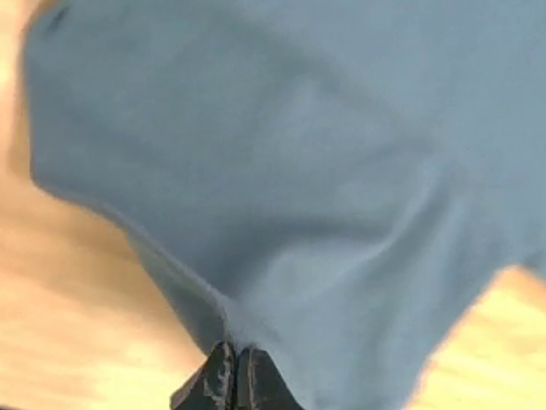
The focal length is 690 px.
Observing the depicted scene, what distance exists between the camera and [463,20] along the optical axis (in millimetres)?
280

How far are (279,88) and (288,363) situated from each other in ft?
0.336

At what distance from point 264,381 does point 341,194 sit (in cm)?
14.6

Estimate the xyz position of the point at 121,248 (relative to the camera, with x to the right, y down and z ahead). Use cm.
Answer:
(-5.2, 1.5, 23.2)

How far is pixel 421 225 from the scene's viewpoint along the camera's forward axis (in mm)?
282

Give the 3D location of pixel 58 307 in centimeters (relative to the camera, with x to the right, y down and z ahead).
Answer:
(-7.2, 3.4, 22.5)

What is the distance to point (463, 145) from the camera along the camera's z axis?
28.9cm

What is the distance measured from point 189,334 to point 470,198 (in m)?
0.133

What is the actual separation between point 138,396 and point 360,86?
14.1 cm

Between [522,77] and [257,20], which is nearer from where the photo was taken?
[257,20]

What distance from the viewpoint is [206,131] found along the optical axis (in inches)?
9.37

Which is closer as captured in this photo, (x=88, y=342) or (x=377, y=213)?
(x=88, y=342)

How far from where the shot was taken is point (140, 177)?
22.9cm

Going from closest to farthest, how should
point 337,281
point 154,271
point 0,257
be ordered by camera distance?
point 0,257 → point 154,271 → point 337,281

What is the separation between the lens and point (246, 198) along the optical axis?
247 millimetres

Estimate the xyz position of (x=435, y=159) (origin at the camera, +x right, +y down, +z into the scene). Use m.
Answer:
(0.066, -0.018, 0.284)

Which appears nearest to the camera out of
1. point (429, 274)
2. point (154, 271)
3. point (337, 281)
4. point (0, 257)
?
point (0, 257)

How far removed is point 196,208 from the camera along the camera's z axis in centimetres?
23.9

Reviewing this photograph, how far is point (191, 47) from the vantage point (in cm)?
23.2

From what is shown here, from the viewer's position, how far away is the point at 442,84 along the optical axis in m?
0.280

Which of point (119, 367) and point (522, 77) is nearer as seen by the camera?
point (119, 367)

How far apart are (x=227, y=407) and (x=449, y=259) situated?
0.197 meters

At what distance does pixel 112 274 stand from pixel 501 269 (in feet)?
0.571
